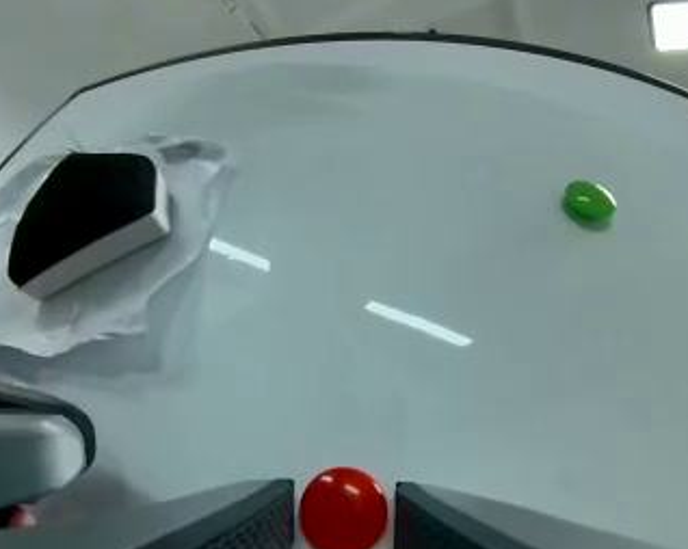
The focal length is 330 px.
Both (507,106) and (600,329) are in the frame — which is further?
(507,106)

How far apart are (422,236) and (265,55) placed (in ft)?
1.14

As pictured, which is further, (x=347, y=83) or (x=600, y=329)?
(x=347, y=83)

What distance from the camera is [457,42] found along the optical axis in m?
0.33

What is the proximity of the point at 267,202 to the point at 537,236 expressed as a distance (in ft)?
0.50

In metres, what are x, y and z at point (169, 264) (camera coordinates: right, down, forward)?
(-0.098, -0.007, 0.171)

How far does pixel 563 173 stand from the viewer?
0.598ft

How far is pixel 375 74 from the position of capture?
284 millimetres

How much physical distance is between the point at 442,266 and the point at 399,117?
0.456 ft

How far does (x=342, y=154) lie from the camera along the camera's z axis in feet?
0.69

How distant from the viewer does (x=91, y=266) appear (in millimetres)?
174

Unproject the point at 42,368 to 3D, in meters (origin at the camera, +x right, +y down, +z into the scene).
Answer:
(-0.178, 0.049, 0.145)

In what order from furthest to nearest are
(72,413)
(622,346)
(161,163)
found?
(161,163) > (622,346) > (72,413)

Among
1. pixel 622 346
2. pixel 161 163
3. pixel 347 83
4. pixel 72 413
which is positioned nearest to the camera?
pixel 72 413

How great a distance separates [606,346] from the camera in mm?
117

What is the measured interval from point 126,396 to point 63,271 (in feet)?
0.33

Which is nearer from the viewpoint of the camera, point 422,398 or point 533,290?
point 422,398

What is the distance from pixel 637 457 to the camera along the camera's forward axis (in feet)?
0.29

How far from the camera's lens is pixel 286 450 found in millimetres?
110

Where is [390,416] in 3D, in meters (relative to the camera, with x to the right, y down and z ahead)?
(0.018, 0.053, 0.114)

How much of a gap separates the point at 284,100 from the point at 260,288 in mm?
198

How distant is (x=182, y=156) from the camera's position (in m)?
0.22

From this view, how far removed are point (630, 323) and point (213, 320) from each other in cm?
19.8
